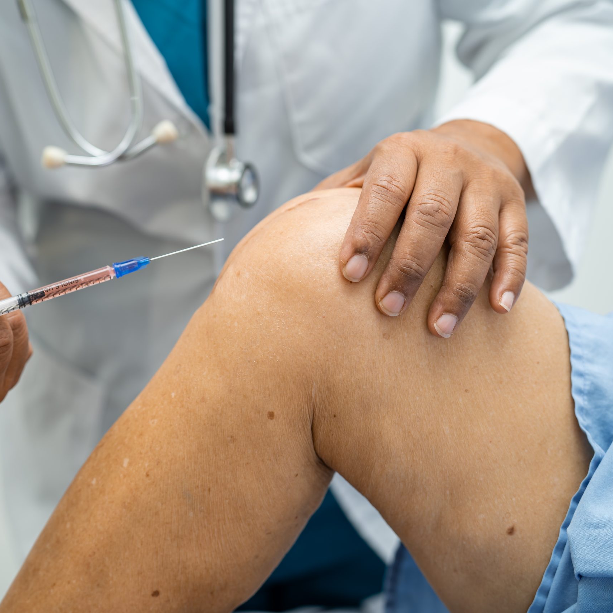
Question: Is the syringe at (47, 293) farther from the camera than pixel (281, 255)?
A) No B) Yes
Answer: B

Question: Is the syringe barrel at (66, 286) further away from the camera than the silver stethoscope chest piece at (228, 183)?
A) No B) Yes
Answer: A

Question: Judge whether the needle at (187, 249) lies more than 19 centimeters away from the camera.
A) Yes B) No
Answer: A

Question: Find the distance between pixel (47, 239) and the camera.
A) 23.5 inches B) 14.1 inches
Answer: A

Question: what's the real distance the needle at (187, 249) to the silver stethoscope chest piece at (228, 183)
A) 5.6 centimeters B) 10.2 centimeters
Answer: B

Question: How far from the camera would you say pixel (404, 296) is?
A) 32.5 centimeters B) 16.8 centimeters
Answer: A

